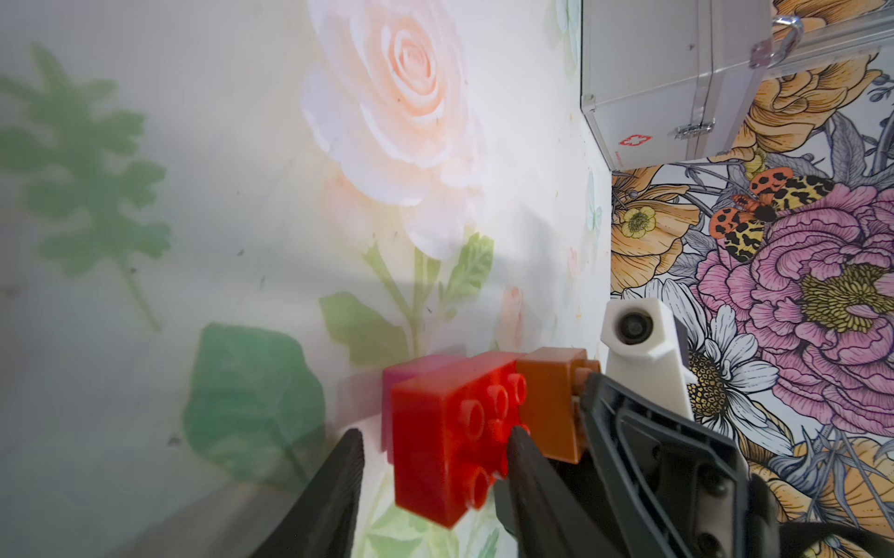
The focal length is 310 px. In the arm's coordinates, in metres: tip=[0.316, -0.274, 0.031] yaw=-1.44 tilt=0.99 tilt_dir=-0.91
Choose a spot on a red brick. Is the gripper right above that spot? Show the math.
Red brick: at (445, 435)
Going straight down, the gripper lands at: (437, 447)
Gap right in the picture ≈ -0.011 m, ignoring height (the point only appears right of the landing spot because of the viewpoint)
Gap up in the picture ≈ 0.011 m
Picture right, in the arm's axes = (cos(yaw), sin(yaw)) = (cos(-1.44), sin(-1.44)) = (0.130, -0.991)
Picture up, in the arm's axes = (-sin(yaw), cos(yaw)) = (0.991, 0.130)
Move = gap right · picture right + gap up · picture up = -0.011 · (0.130, -0.991) + 0.011 · (0.991, 0.130) = (0.009, 0.012) m
Goal = tip + move = (0.316, -0.274) + (0.009, 0.012) = (0.325, -0.262) m
Distance to move = √(0.009² + 0.012²) = 0.015 m
Lined up (within 0.02 m)? 0.015 < 0.02, so yes
